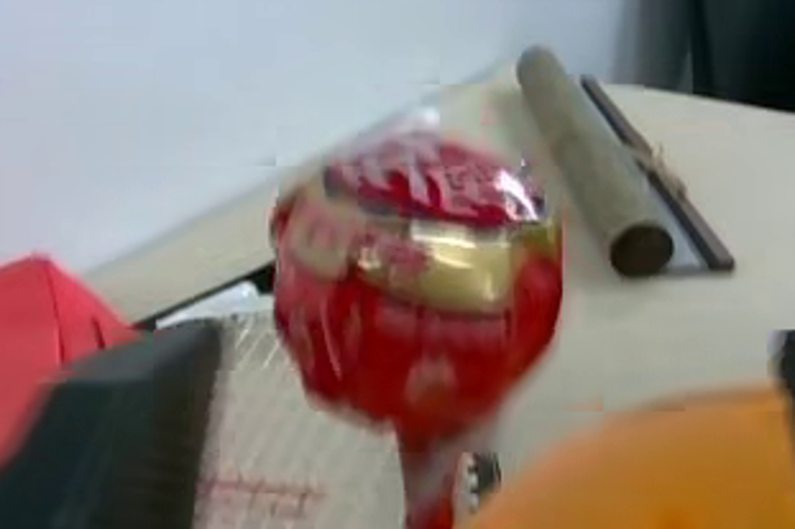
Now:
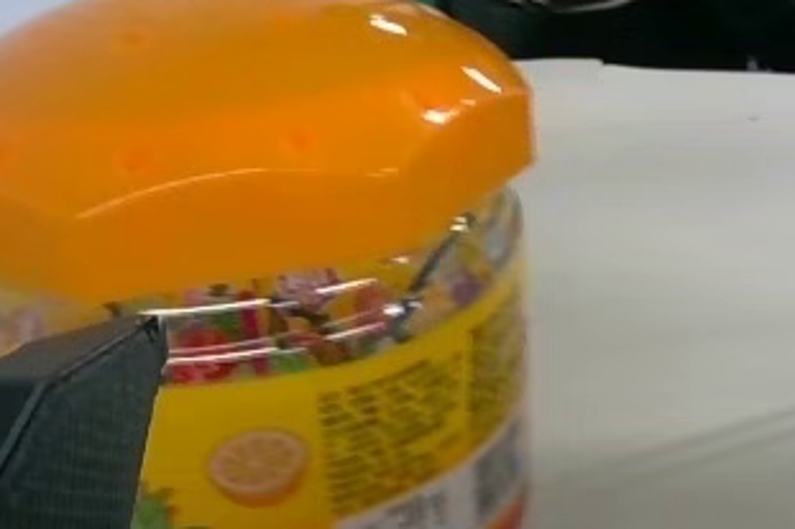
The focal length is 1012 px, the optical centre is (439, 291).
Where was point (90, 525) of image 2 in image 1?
on the gripper
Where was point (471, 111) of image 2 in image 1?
out of view
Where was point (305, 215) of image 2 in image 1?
out of view
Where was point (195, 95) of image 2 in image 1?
out of view
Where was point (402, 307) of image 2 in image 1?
out of view
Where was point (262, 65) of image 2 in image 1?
out of view
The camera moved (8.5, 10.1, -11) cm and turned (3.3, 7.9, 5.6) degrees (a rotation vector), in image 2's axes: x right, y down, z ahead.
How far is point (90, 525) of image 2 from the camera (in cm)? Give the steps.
Same point in image 1: it moves with the camera, so can't triangulate
Depth by eye ≈ 7.9 cm
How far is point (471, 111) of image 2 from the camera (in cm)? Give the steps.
Same point in image 1: out of view, so can't triangulate
Depth by eye ≈ 18.6 cm
